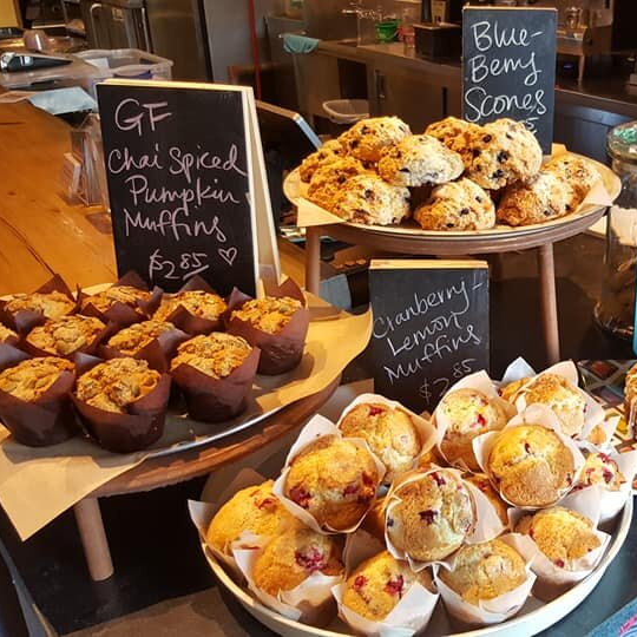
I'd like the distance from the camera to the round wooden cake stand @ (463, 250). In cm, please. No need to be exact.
That's 115 centimetres.
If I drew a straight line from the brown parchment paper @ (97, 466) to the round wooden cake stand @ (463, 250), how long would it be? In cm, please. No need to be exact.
Close to 40 centimetres.
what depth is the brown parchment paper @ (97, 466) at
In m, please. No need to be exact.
0.96 metres, roughly.
